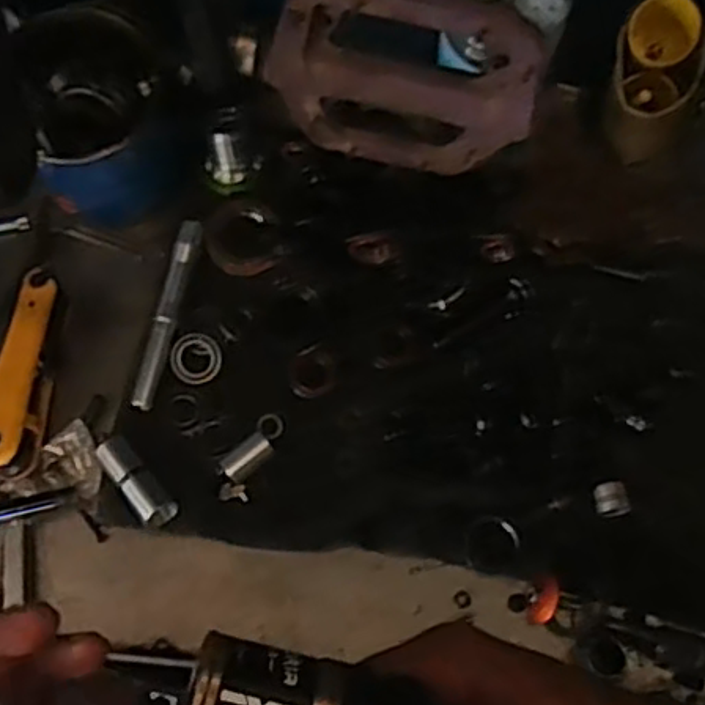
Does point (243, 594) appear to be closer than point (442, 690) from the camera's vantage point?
No

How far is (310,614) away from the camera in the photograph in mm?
521

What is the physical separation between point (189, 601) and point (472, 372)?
0.23 metres

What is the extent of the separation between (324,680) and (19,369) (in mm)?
350

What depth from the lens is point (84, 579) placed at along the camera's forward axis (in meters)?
0.53

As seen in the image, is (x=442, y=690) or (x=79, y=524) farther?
(x=79, y=524)

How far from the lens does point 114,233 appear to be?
2.006ft

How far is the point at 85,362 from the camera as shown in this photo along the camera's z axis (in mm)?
572

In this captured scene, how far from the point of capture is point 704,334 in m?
0.57

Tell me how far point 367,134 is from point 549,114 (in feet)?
1.00

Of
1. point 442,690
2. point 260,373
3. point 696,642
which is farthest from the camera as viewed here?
point 260,373

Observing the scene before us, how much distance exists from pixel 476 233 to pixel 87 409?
0.27 metres

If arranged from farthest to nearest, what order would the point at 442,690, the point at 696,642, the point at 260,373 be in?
the point at 260,373 > the point at 696,642 > the point at 442,690

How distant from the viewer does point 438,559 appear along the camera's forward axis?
530mm

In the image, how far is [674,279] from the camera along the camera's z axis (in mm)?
585

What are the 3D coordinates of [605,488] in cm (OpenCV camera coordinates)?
(15.3, 8.2, 52.6)

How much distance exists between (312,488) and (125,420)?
12.6cm

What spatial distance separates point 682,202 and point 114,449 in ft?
1.31

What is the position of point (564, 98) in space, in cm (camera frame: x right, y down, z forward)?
(15.1, -18.0, 64.5)

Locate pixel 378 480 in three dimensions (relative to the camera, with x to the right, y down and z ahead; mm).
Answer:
(16, 80, 545)

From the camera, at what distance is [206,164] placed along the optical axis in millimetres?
603

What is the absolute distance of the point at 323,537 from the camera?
537mm
